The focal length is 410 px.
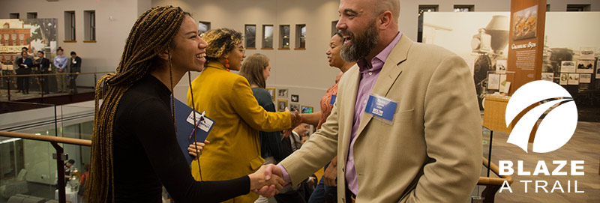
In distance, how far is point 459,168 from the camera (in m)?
1.32

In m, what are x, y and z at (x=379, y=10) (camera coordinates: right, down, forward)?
(0.31, -0.35, 1.59)

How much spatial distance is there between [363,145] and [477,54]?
38.8 feet

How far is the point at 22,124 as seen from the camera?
416 centimetres

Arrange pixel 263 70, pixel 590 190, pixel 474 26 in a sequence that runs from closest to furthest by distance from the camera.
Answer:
pixel 263 70 < pixel 590 190 < pixel 474 26

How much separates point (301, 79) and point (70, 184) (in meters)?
14.8

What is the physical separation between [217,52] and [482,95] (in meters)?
11.2

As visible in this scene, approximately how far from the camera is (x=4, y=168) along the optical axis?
3.89m

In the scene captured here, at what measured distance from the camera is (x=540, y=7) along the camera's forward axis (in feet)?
26.5

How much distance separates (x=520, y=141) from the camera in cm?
859

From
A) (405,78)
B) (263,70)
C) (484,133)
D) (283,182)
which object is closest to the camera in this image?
(405,78)

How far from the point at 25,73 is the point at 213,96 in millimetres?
12314

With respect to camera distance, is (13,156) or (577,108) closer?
(13,156)

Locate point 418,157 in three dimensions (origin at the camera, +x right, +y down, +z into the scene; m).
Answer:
(0.41, 0.19, 1.42)

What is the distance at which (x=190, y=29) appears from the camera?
155cm

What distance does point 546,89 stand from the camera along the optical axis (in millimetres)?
9273

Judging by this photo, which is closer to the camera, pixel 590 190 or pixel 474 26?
pixel 590 190

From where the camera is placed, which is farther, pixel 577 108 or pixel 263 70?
pixel 577 108

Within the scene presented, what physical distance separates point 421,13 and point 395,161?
1296 cm

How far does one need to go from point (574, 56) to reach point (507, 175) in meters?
12.3

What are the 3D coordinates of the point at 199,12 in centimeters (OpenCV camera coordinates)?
(-449, -401, 1845)

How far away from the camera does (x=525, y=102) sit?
8.29 meters

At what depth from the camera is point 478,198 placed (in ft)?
7.66
